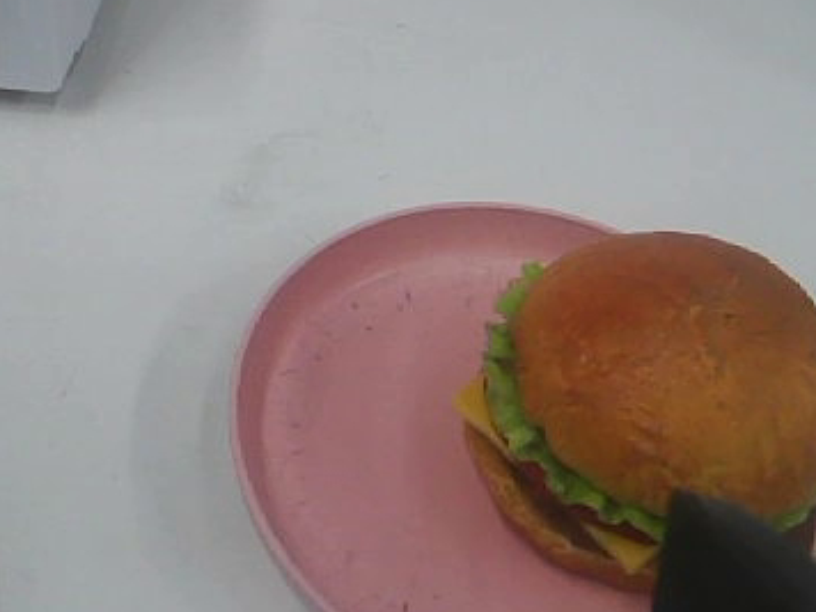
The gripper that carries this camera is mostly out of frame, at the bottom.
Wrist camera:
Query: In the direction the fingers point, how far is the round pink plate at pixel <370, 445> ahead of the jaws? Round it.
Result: 26 cm
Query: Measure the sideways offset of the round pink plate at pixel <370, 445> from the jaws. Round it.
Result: 2 cm right
